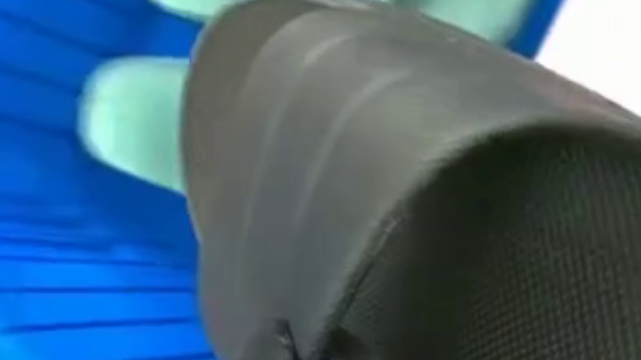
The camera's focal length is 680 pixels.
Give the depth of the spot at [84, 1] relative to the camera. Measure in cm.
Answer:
41.4cm.
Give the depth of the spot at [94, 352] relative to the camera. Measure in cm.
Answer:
27.2cm.
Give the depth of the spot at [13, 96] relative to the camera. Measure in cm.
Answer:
40.7cm.
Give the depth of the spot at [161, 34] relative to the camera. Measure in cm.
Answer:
44.9cm.
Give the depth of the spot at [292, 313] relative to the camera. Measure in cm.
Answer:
10.2cm.
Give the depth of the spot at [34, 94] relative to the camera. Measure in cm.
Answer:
41.6cm.
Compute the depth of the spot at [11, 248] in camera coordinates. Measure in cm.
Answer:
33.1cm.
